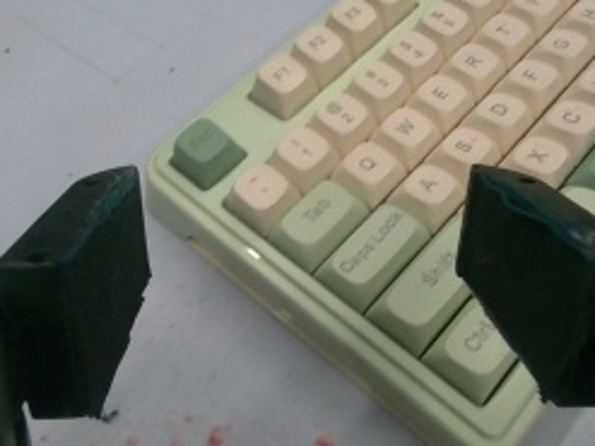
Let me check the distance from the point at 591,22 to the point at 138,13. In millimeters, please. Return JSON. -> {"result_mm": 218}
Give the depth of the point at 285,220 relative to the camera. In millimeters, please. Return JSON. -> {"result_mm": 154}
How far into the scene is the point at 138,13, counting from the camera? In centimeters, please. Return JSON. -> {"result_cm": 28.5}
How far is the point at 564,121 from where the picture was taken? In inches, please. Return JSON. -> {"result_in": 6.4}
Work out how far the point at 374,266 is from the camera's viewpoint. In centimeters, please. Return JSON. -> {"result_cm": 14.5}
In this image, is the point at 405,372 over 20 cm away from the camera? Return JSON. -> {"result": false}
